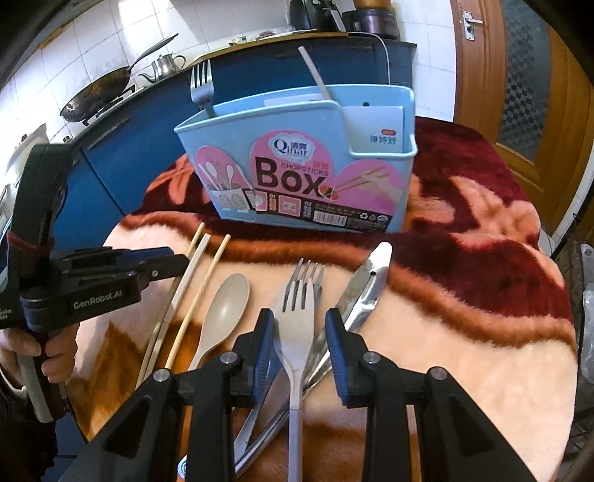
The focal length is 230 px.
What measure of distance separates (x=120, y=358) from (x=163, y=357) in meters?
0.061

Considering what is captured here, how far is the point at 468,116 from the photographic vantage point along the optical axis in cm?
77.8

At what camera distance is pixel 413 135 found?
5.30 inches

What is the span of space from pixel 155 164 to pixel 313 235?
2.116 ft

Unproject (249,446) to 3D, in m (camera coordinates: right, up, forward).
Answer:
(-0.028, -0.111, 0.097)

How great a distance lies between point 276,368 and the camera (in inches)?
4.86

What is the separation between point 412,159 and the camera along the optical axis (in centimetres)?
12.8

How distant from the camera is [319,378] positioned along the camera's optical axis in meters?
0.116

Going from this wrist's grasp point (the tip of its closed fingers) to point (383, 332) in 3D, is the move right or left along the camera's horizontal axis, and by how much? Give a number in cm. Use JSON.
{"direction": "right", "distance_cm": 5.2}

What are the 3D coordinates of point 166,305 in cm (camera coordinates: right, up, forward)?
(-11.4, -4.2, 17.1)

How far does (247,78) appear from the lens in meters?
0.553

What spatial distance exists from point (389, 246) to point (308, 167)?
0.268 ft

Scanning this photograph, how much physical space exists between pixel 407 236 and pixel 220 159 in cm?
16.2

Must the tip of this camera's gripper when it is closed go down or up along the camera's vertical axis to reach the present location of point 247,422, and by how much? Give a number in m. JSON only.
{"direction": "down", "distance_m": 0.060}

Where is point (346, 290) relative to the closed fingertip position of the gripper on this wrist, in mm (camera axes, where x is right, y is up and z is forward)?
(31, 15, 18)

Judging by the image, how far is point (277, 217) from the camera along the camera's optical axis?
0.651 ft

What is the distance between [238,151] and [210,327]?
128 mm

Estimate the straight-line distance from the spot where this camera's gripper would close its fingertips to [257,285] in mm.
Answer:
51

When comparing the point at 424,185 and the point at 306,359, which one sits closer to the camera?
the point at 306,359

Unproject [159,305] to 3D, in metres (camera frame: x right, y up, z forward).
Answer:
(-0.122, -0.043, 0.173)

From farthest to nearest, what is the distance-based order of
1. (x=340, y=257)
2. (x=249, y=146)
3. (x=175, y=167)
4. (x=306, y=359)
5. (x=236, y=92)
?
1. (x=236, y=92)
2. (x=175, y=167)
3. (x=340, y=257)
4. (x=249, y=146)
5. (x=306, y=359)

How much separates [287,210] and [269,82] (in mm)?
704

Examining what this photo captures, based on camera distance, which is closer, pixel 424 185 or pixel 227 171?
pixel 227 171

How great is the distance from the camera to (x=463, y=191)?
0.615ft

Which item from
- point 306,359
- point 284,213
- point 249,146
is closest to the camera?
point 306,359

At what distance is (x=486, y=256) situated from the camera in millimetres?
136

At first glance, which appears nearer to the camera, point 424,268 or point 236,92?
point 424,268
